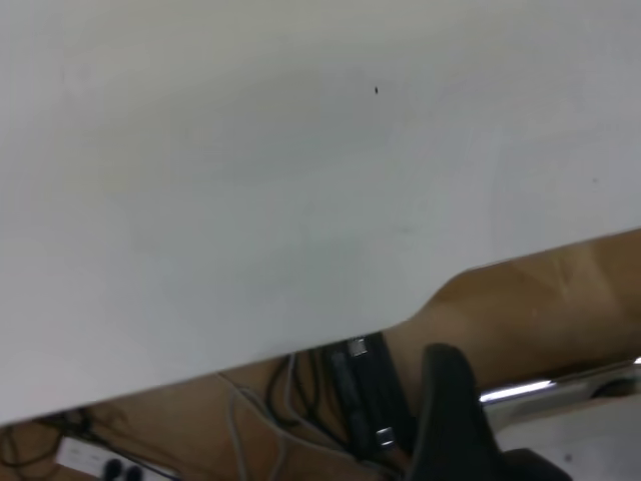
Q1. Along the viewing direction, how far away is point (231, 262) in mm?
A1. ~410 mm

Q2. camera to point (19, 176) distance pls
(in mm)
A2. ~423 mm

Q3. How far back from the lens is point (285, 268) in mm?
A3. ~408 mm

